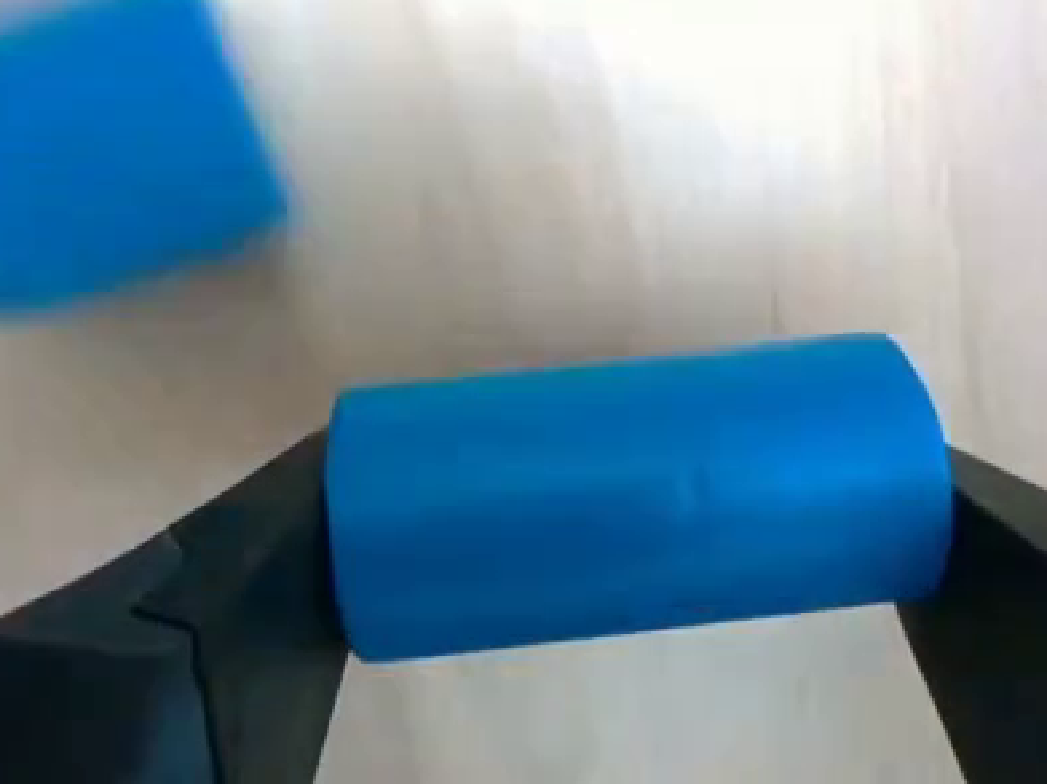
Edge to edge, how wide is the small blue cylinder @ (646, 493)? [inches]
1.0 inches
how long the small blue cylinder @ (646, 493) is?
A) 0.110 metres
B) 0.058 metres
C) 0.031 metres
B)
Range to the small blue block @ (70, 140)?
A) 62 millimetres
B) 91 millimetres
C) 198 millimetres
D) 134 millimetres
B)
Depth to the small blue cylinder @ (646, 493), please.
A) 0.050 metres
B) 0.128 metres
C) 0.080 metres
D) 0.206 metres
C)
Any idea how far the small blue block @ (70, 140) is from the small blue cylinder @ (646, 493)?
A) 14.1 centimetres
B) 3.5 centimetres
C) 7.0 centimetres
C)
